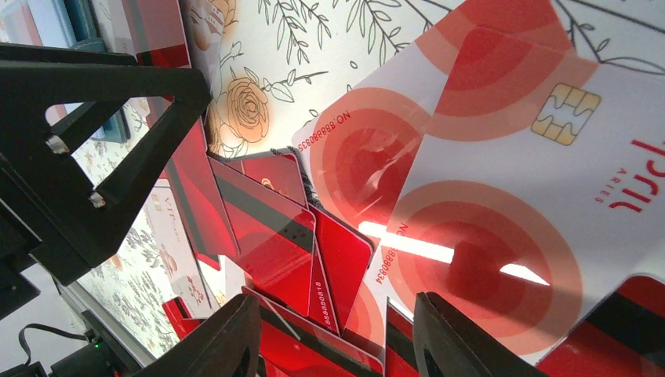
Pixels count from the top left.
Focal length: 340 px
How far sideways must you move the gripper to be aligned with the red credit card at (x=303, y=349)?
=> Left 18mm.
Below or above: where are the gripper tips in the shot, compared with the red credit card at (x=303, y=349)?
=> Above.
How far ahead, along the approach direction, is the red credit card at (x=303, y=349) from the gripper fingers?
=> 44mm.
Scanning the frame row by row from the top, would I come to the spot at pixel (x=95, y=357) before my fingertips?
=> No.
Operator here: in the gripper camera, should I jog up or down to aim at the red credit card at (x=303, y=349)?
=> Down.
